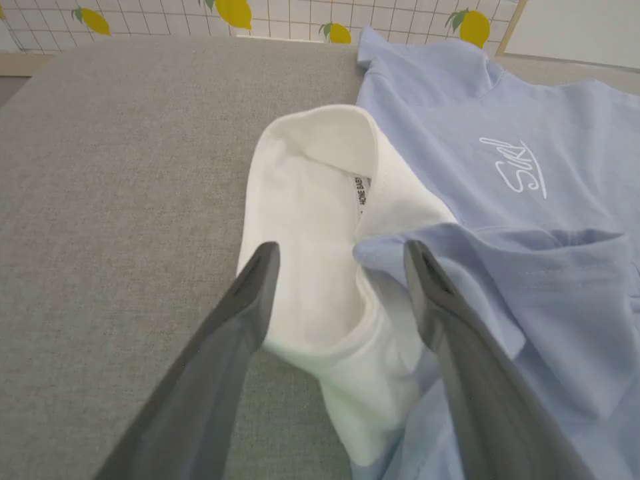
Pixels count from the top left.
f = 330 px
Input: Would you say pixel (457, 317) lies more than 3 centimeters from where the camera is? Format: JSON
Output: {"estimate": true}
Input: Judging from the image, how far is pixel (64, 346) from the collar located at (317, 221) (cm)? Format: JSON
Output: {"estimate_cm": 14.0}
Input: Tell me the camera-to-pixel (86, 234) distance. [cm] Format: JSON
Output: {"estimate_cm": 18.7}
